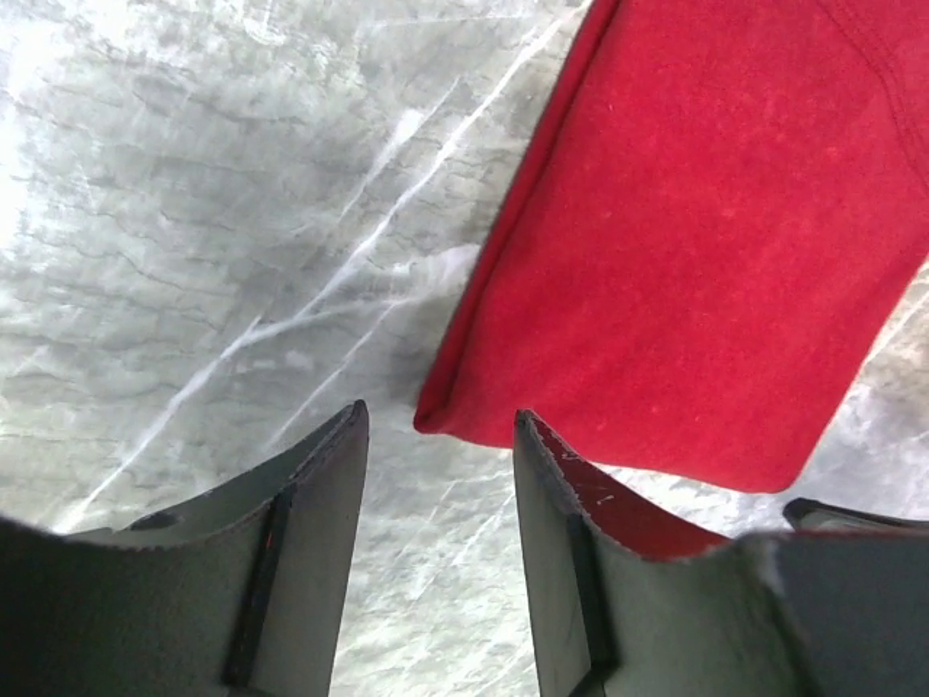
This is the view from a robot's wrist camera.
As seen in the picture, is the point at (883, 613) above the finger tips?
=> No
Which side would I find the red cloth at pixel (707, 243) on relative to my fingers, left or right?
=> Right
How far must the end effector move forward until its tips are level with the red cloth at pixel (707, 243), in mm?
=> 89 millimetres
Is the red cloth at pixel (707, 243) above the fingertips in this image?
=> Yes
